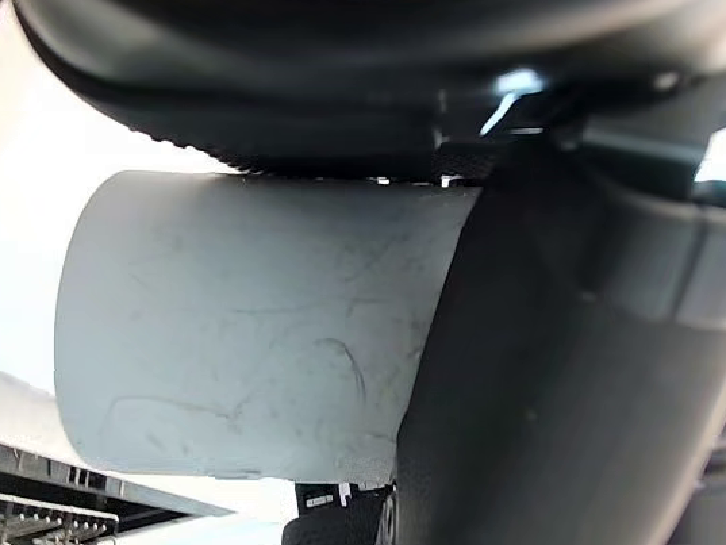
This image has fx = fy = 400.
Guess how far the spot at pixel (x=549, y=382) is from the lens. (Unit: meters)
I'd say 0.050 meters.
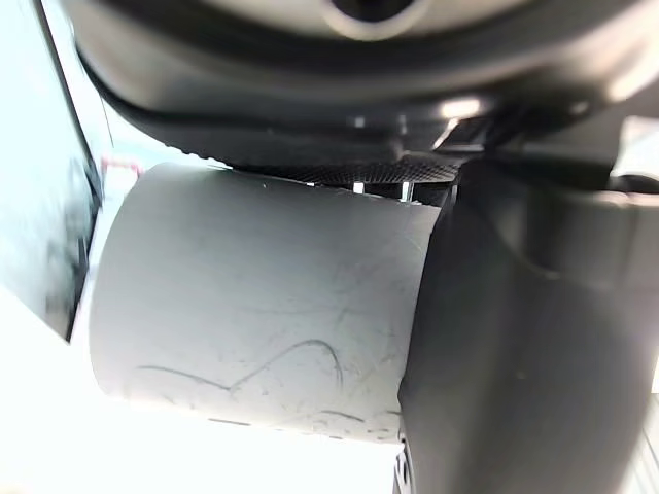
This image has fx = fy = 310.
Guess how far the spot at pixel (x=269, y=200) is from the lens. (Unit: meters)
I'd say 0.071 meters.
